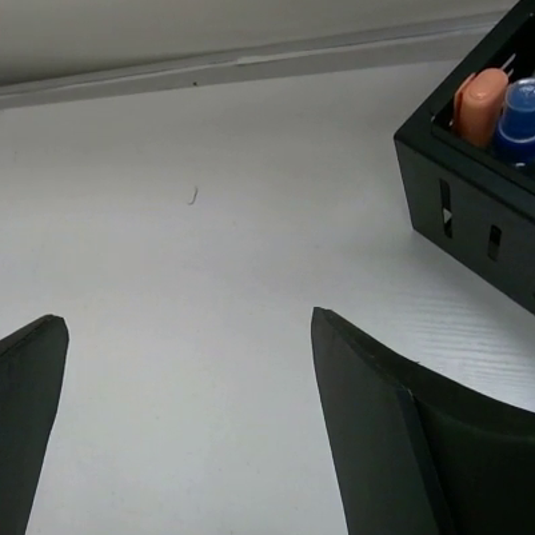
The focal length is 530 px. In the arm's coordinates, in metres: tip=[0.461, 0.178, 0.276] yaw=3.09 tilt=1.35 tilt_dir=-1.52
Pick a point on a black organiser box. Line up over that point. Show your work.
Black organiser box: at (524, 234)
Going straight down, the gripper lands at: (352, 433)
Offset right in the image ≈ 0.110 m
Offset up in the image ≈ 0.067 m
Image right, in the arm's axes = (cos(yaw), sin(yaw)) = (cos(3.09), sin(3.09)) = (-0.999, 0.052)
Image up, in the arm's axes = (-sin(yaw), cos(yaw)) = (-0.052, -0.999)
Move = offset right × image right + offset up × image up = 0.110 × (-0.999, 0.052) + 0.067 × (-0.052, -0.999) = (-0.113, -0.061) m
Goal = tip + move = (0.461, 0.178) + (-0.113, -0.061) = (0.348, 0.117) m
Distance to move = √((-0.113)² + (-0.061)²) = 0.128 m
Lined up before moving (within 0.02 m)? 0.128 ≥ 0.02, so no
